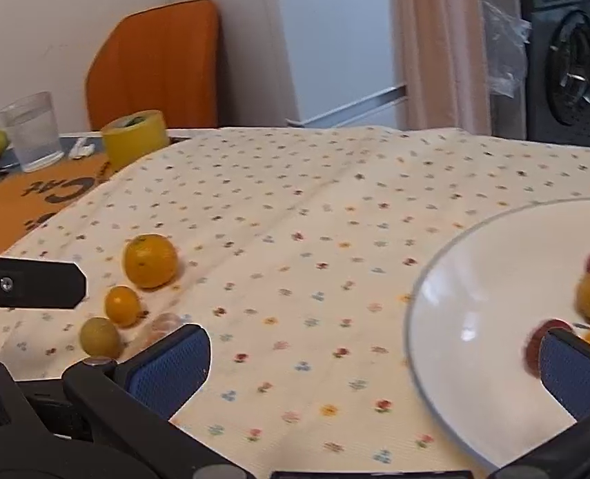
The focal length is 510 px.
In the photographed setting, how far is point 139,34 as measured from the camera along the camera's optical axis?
123.1 centimetres

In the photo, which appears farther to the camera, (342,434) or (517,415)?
(342,434)

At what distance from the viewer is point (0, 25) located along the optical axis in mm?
1097

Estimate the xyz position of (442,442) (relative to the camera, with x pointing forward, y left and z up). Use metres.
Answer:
(0.203, -0.061, -0.088)

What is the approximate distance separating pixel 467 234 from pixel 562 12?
1625 mm

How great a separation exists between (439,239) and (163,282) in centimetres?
19.4

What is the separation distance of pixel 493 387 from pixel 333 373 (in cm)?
8.1

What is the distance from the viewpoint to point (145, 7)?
1.303 meters

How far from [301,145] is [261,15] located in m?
0.598

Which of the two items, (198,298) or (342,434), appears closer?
(342,434)

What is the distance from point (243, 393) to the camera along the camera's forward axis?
257mm

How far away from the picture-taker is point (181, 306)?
1.071 feet

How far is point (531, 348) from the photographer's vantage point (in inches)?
8.57

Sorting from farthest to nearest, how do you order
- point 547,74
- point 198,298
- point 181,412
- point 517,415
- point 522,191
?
point 547,74, point 522,191, point 198,298, point 181,412, point 517,415

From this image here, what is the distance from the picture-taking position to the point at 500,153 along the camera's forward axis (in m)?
0.439

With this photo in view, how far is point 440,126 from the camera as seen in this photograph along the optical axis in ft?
4.099

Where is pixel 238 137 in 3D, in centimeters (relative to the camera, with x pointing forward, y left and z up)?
(60.3, 6.9, 12.0)

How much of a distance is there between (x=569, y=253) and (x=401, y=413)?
136 millimetres

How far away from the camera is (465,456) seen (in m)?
0.193

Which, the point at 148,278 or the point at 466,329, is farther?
the point at 148,278

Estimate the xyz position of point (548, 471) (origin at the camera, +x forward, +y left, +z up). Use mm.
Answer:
(55, -31, -30)

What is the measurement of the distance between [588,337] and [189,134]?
1.927 ft

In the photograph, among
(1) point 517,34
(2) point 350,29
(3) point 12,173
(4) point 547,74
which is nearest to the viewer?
(3) point 12,173
